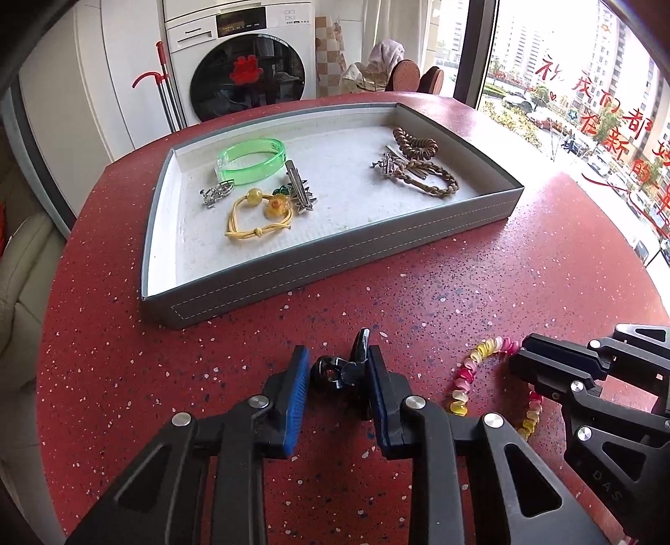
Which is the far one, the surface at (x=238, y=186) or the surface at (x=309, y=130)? The surface at (x=309, y=130)
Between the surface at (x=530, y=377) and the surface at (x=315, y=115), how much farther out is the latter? 14.9 cm
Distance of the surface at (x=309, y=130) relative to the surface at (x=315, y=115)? 2.1 cm
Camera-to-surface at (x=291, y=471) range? 9.8 cm
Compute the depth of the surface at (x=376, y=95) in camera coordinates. 39.8 cm
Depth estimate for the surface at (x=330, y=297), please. 15.2 cm
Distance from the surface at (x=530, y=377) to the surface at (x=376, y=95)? 51.2 cm
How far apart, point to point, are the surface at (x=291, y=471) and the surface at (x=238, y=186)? 22.1 cm
